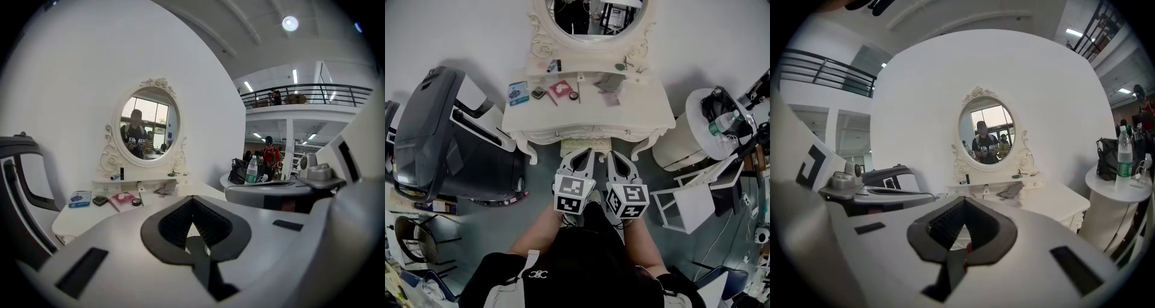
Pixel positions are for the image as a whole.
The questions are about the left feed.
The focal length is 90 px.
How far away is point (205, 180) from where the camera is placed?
106.1 cm

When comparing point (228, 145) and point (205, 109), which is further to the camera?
point (228, 145)

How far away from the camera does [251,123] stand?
3660mm

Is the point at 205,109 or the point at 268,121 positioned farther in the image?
the point at 268,121

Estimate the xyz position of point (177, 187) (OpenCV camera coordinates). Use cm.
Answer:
(-10.4, 24.0, 61.6)

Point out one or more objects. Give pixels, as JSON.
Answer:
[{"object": "oval mirror", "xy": [149, 127]}]

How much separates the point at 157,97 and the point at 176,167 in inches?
23.33

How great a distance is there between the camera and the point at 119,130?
19.35 inches

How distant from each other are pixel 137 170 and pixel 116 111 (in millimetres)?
423

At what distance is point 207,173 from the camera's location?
1.069 metres

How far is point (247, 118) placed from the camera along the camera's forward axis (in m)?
3.408

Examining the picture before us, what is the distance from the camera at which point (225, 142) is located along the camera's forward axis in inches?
48.61

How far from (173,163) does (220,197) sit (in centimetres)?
45.3

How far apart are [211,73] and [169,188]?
4.425ft

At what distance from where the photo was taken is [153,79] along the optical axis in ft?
1.788

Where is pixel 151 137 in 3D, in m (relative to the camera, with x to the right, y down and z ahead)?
(-0.304, -0.120, 0.643)

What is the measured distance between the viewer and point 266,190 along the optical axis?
0.238ft

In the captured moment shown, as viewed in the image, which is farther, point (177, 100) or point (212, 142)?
point (212, 142)
